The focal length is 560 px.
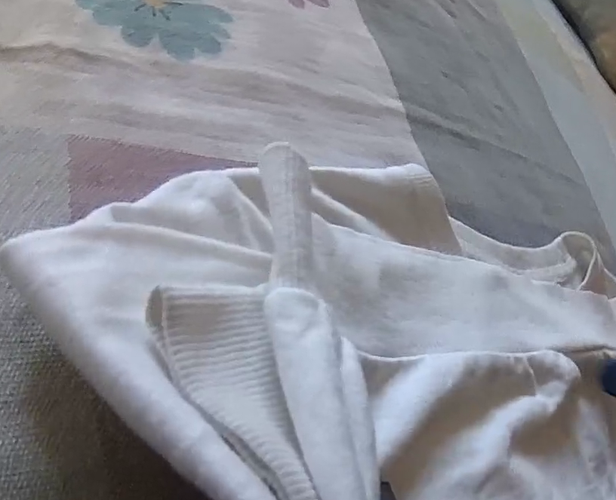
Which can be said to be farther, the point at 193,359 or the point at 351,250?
the point at 351,250

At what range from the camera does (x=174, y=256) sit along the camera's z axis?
14.4 centimetres

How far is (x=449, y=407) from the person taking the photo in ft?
0.567

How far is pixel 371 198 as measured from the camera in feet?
0.716

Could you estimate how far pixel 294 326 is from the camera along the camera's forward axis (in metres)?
0.133

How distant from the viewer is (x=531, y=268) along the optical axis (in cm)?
29.3

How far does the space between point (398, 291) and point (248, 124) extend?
0.085m

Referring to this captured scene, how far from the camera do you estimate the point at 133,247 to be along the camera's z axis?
0.447ft

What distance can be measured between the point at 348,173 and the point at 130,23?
104mm

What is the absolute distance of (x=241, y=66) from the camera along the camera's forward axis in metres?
0.227

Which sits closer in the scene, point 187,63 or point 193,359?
point 193,359

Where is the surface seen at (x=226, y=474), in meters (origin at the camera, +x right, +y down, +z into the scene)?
(-0.016, 0.043, 0.102)

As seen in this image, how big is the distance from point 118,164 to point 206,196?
0.099ft

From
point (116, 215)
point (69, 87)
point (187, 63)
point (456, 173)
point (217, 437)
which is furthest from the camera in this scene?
point (456, 173)

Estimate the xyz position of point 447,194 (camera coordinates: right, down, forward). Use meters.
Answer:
(0.069, -0.029, 0.276)

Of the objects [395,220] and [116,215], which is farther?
[395,220]

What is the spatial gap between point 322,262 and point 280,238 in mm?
18

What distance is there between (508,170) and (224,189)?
0.754 feet

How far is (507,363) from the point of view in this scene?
199 millimetres

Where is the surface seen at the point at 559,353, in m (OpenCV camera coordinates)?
(0.111, 0.043, 0.229)

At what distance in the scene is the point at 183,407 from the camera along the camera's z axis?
0.109 m

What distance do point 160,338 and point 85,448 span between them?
0.034 meters

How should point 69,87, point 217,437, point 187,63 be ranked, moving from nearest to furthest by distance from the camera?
point 217,437 < point 69,87 < point 187,63
